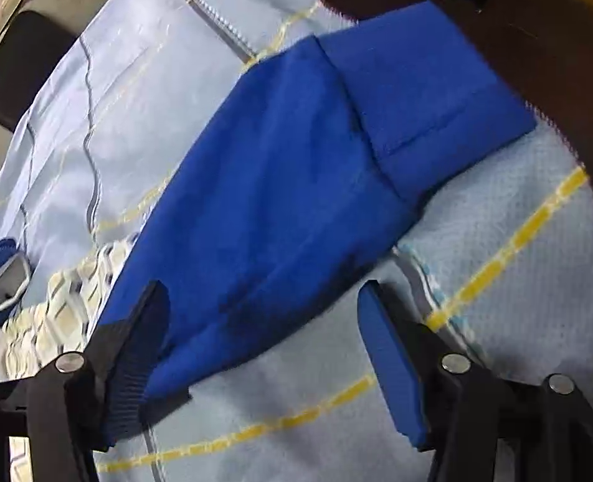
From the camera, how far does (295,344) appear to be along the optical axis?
13.4cm

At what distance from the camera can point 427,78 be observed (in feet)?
0.406

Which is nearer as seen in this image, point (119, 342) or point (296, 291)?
point (119, 342)

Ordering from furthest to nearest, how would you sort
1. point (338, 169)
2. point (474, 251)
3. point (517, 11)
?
point (517, 11) > point (338, 169) > point (474, 251)

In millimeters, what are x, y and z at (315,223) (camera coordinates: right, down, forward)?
(6, -6, 128)

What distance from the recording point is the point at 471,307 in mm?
104

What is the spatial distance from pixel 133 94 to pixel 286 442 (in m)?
0.275

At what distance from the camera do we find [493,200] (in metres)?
0.108

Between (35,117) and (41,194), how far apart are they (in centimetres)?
23.4

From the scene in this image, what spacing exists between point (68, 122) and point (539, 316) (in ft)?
1.551

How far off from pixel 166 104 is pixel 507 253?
0.716 feet

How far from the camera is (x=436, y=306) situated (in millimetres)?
110

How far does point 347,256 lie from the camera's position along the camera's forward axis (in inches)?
4.88

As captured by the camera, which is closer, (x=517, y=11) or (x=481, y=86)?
(x=481, y=86)

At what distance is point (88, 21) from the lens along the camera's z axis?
1042mm

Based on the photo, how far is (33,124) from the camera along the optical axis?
0.490 metres

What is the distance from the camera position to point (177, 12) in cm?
26.8

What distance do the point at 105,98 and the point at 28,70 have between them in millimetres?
1099

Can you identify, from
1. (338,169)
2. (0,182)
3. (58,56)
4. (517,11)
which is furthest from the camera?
(58,56)

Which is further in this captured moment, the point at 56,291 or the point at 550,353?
the point at 56,291

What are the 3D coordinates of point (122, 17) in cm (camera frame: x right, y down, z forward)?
(-21.3, -27.2, 37.8)

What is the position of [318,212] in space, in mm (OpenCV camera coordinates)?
(7, -9, 128)

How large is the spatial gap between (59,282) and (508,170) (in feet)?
0.986
